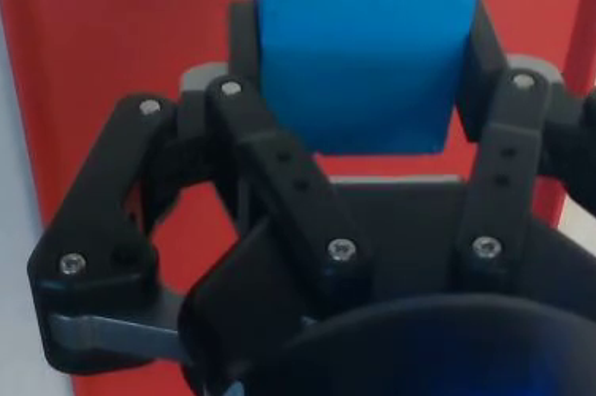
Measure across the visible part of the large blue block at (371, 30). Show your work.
Physical size ≈ 4.3 cm
Endpoints: (259, 30), (469, 30)
Apparent size = 469 − 259 = 210 px
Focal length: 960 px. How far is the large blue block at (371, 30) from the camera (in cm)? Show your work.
Distance = focal length × physical size / apparent size = 960 × 4.3 / 210 = 19.7 cm
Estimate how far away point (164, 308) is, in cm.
15.5
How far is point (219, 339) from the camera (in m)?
0.13
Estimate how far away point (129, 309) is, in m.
0.15
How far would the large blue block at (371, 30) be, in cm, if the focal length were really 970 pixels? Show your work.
Distance = focal length × physical size / apparent size = 970 × 4.3 / 210 = 19.9 cm
